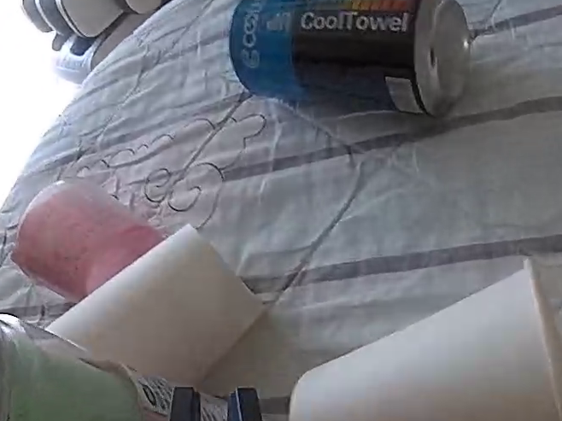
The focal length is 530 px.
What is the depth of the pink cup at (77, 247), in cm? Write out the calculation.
True size: about 6.0 cm
Opposite edges: (50, 289), (112, 197)
Size in the image = sqrt((112 - 50)^2 + (289 - 197)^2) = 111 px
Depth = focal length * true size / size in the image = 530 * 6.0 / 111 = 28.6 cm
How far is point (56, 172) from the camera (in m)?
0.405
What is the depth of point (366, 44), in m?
0.205
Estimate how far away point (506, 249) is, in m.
0.187
